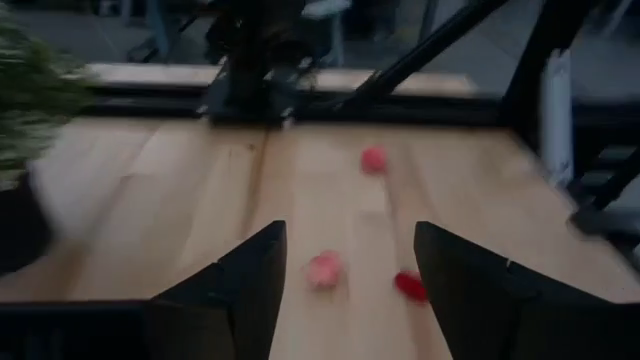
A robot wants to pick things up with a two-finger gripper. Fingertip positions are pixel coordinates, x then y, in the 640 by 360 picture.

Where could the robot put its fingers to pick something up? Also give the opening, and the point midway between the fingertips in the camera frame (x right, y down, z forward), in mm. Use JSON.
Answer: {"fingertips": [[350, 156], [396, 162]], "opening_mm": 56, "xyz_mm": [61, -28, 392]}

